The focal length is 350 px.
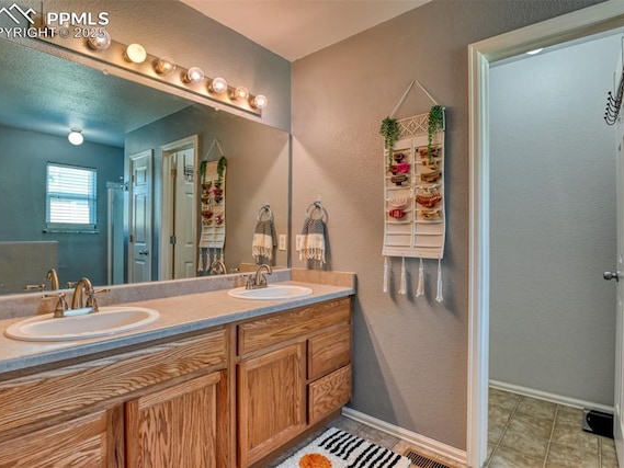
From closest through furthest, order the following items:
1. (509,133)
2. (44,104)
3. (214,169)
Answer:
(44,104) < (214,169) < (509,133)

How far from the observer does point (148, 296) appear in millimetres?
1758

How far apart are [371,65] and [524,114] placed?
1.27 metres

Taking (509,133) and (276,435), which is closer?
(276,435)

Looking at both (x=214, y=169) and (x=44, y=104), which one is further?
(x=214, y=169)

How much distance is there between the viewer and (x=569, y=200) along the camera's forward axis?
7.55 feet

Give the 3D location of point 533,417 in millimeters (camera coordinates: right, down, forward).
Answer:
(1410, 1165, 2166)

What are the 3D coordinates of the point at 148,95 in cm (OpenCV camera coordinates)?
(-83, -70, 179)

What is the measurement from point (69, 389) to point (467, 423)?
170 cm

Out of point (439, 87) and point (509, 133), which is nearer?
point (439, 87)

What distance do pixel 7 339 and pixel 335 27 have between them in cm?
216

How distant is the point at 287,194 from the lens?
2.50 meters

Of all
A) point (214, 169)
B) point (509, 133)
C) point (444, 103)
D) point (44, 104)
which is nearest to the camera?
point (44, 104)

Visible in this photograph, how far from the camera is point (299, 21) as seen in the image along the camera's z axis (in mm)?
2048

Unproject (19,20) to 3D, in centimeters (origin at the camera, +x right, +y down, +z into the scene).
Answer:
(-114, -83, 139)

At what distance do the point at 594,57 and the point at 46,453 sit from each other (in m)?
3.41

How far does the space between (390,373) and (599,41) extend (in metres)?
2.52

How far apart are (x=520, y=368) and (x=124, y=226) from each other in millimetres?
2764

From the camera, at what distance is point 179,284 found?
1.90 meters

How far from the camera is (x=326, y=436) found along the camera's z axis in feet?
6.43

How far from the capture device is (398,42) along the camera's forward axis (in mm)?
1980

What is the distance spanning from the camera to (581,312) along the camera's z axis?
2.25 m

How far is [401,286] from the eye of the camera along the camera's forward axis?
6.33ft
